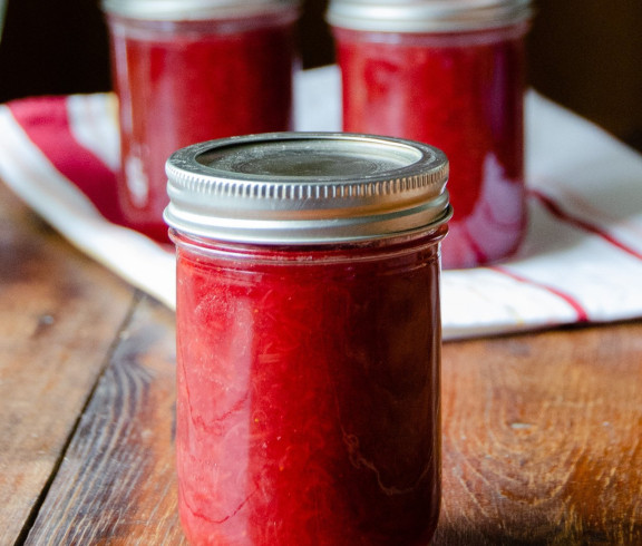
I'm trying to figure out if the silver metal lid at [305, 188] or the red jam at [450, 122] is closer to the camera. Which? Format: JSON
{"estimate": "silver metal lid"}
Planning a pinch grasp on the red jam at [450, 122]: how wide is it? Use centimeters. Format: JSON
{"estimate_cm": 6.9}
